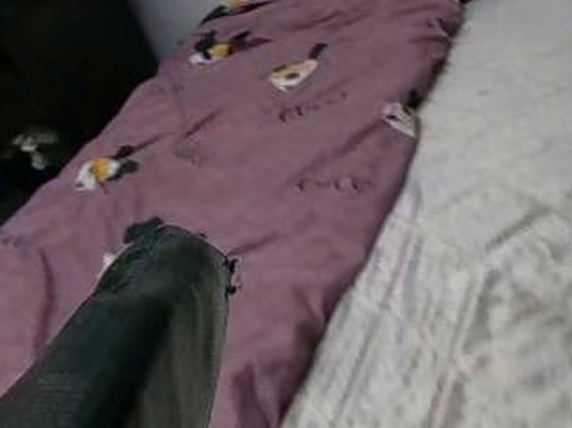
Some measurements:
Query: Point [540, 174] and point [379, 118]: which is further from the camera?
Options: point [540, 174] | point [379, 118]
Result: point [379, 118]
Query: I want to know how far point [77, 398] is from point [540, 174].
Options: 341 mm | 676 mm
Result: 676 mm
Query: which one is more distant point [77, 398] or point [377, 23]
Options: point [377, 23] | point [77, 398]
Result: point [377, 23]
Query: Would point [386, 249] be farther from the viewpoint than point [153, 324]?
Options: Yes | No
Result: Yes
Query: In the actual world, point [379, 118] is how far from point [325, 322]?
Options: 338 mm | 92 mm | 48 mm | 176 mm
Result: 338 mm
Query: Between point [153, 324] and point [386, 249], what's the distance?
Options: 1311 mm | 5969 mm | 614 mm | 2797 mm
Result: 614 mm
Query: Depth estimate for point [325, 322], please.
Options: 610 mm | 283 mm
Result: 610 mm
